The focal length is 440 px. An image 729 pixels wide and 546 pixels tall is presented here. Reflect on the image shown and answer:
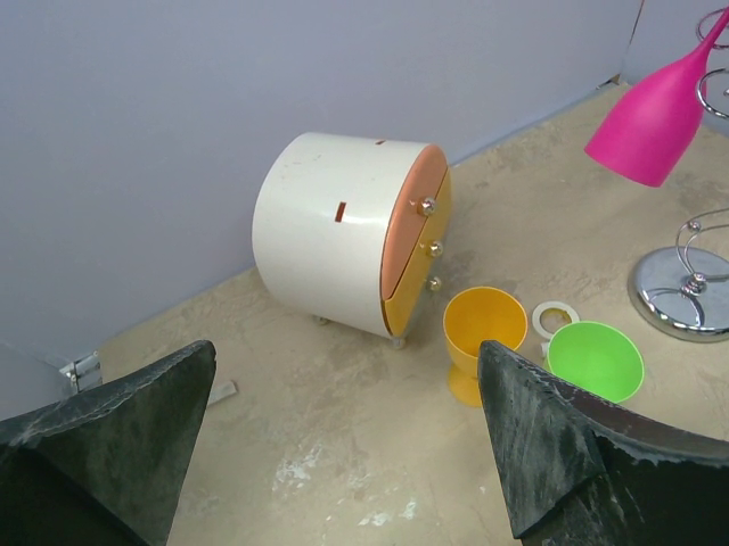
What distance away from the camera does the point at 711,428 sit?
51.2 centimetres

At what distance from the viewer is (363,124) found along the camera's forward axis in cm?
69.2

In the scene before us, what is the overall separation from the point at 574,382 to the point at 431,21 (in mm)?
523

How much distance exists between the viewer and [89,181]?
1.791ft

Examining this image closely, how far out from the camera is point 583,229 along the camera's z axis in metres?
0.699

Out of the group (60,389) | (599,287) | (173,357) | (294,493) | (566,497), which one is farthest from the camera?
(60,389)

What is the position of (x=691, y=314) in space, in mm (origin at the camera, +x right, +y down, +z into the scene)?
(419, 49, 569)

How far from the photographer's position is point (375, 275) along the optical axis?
0.458 meters

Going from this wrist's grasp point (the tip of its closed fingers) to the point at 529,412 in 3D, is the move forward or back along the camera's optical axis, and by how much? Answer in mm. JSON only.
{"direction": "back", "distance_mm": 45}

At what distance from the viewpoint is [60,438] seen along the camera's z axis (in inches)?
2.89

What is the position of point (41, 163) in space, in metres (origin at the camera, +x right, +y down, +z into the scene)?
(-0.380, -0.131, 0.506)

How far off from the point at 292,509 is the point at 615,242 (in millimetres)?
595

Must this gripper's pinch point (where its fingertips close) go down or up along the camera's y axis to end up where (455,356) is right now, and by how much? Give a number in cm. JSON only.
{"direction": "down", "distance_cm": 5.8}

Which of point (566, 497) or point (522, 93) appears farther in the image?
point (522, 93)

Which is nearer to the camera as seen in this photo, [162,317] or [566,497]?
[566,497]

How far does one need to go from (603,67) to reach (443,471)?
0.837m

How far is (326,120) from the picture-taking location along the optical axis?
65.5 cm

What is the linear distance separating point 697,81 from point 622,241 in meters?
0.327

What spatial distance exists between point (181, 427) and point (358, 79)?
610 mm

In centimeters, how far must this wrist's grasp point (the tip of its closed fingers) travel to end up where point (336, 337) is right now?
51.4

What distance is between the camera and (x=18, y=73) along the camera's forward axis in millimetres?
444

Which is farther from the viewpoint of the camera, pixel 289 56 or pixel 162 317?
pixel 162 317

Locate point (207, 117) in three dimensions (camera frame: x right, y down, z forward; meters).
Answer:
(-0.209, -0.205, 0.567)

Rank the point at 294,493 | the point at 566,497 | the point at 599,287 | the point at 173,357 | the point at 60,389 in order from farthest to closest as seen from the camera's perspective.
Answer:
the point at 60,389
the point at 599,287
the point at 294,493
the point at 173,357
the point at 566,497

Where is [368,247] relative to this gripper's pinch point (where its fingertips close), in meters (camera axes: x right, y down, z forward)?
(0.006, -0.055, 0.304)

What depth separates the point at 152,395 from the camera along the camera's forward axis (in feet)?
0.343

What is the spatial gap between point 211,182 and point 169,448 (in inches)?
22.61
